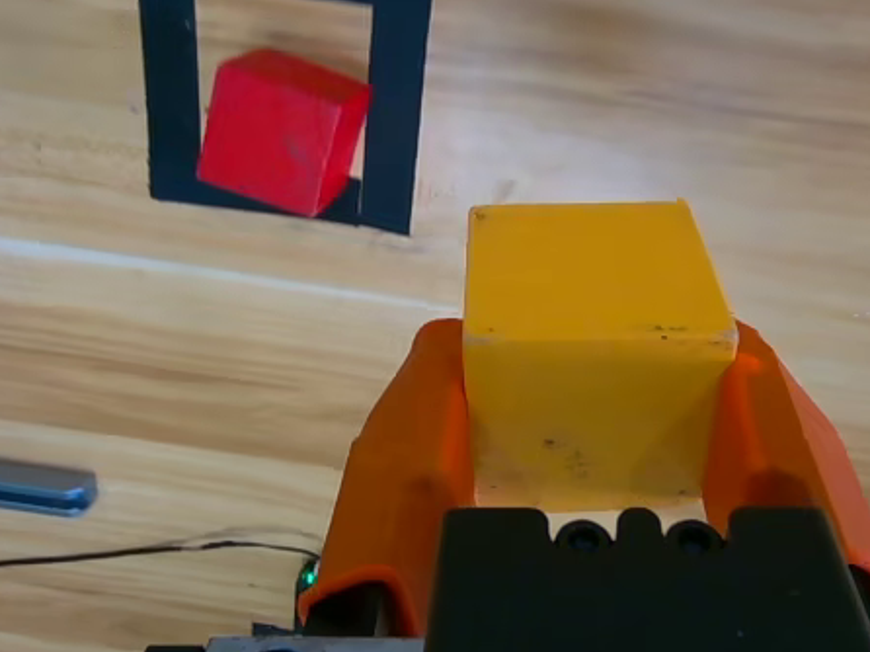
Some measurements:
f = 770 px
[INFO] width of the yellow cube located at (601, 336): 1.7 inches
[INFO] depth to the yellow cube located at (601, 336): 4.6 inches
